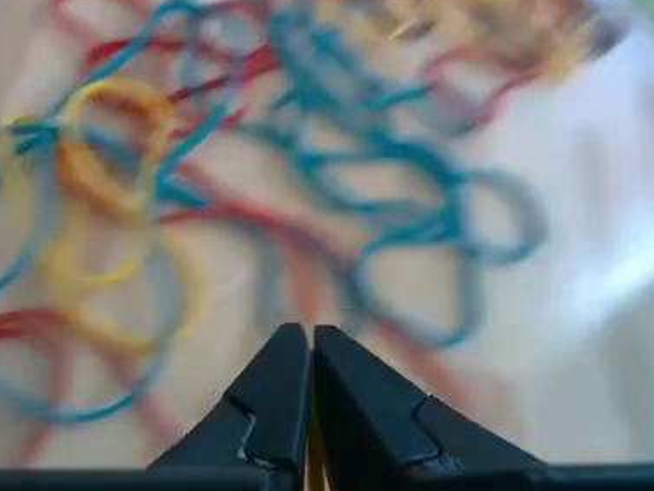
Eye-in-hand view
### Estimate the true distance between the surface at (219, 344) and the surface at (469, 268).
approx 9.6 centimetres

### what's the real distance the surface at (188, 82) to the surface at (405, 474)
The distance is about 16.4 centimetres.

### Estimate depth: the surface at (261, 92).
20.4 centimetres from the camera.

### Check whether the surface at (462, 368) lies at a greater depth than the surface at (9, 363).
yep

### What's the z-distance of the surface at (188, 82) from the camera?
Approximately 19.2 centimetres.

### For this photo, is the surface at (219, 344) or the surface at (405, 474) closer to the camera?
The surface at (405, 474) is in front.

